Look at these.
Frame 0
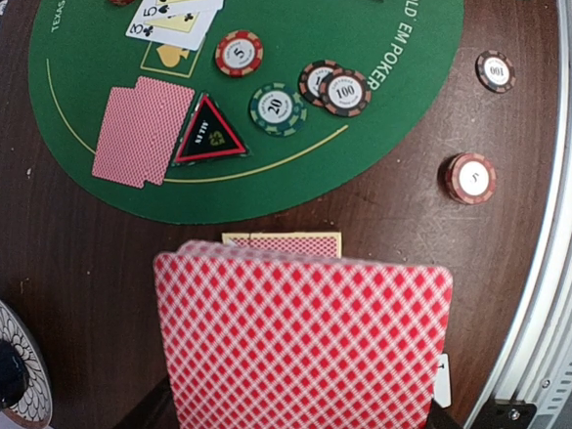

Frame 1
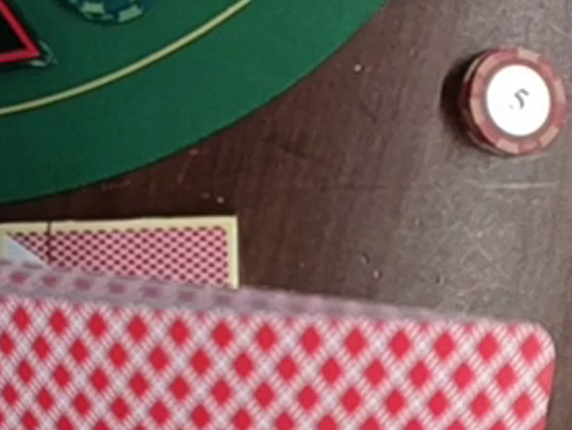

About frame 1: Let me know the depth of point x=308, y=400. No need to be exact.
0.06 metres

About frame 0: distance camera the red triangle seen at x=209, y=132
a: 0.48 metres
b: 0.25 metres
b

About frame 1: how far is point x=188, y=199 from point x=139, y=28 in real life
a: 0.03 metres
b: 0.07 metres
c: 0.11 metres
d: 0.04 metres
b

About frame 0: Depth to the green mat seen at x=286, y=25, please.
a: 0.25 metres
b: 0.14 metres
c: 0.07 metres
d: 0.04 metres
a

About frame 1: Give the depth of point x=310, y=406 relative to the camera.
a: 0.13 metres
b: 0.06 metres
b

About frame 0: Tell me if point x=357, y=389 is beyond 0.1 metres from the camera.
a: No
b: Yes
a

